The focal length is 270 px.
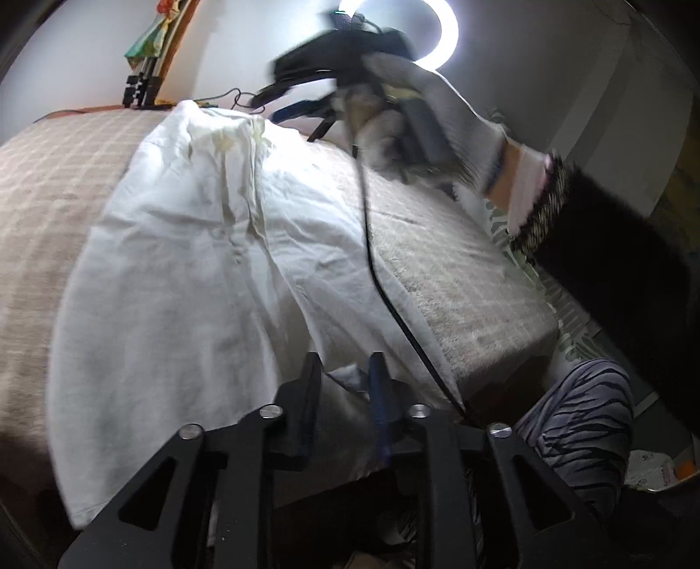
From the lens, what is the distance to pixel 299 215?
0.243 metres

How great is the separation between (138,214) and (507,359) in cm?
38.7

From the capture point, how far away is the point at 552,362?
20.89 inches

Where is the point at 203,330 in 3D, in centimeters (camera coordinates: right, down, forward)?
(-7.2, 2.1, 12.1)

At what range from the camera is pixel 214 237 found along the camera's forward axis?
0.173 m

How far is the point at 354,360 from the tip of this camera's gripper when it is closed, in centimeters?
2.8

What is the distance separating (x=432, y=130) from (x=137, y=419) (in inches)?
9.55

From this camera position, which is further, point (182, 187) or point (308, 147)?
point (308, 147)

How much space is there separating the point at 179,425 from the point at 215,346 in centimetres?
4.4

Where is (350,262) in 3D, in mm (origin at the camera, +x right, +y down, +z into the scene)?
(4, -22, 223)

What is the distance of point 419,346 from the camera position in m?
0.191

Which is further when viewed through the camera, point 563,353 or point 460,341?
point 563,353

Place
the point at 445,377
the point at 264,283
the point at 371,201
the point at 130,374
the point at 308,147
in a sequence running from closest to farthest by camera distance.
1. the point at 130,374
2. the point at 264,283
3. the point at 445,377
4. the point at 371,201
5. the point at 308,147

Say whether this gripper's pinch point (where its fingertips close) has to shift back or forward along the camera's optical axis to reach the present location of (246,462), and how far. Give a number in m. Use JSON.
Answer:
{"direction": "back", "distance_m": 0.076}

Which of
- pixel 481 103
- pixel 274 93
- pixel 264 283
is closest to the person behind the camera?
pixel 264 283

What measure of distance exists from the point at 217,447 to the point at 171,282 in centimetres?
10.6

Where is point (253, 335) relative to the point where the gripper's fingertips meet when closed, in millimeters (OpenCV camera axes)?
(-48, -11, 1)

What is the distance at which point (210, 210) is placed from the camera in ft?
0.634

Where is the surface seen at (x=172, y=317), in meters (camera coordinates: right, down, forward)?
(-0.089, 0.015, 0.117)

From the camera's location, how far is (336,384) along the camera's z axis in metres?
0.138

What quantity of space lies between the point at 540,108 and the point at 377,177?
0.986 m

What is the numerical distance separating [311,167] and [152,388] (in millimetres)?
347

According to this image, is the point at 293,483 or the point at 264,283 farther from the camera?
the point at 264,283

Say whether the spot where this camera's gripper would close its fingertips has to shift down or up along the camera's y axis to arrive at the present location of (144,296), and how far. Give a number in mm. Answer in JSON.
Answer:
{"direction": "up", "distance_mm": 30}

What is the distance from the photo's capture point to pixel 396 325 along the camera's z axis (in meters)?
0.198

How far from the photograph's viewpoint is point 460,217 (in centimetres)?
66.6

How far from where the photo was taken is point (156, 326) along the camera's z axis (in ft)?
0.360
